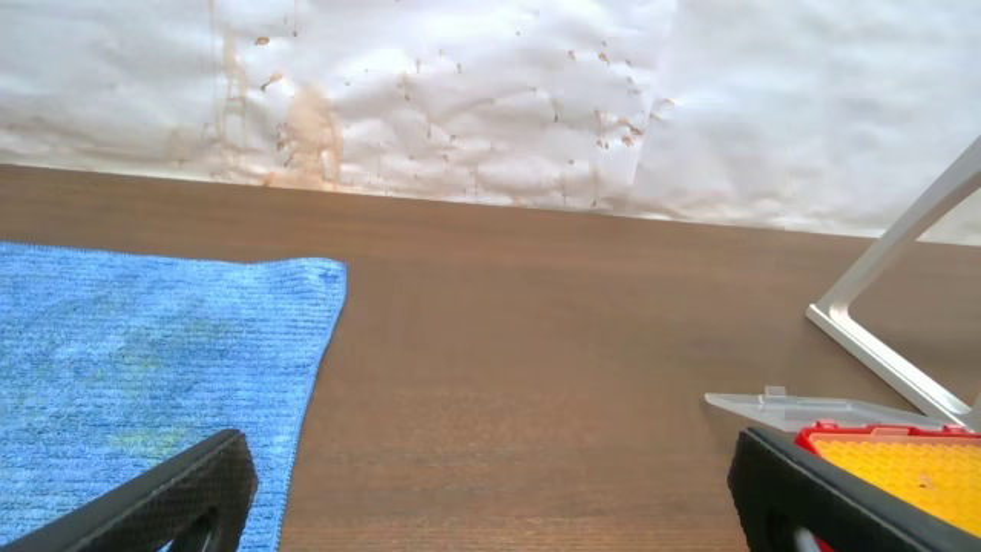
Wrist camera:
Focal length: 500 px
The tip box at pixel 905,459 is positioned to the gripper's right.
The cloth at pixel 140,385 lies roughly 29.7 centimeters from the fingertips.
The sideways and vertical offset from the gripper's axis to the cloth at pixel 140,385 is 22.1 centimeters to the left and 12.1 centimeters down.
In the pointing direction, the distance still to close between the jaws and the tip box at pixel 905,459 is 13.0 centimeters.
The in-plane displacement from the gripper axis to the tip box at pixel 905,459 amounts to 21.3 centimeters to the right and 12.4 centimeters down.
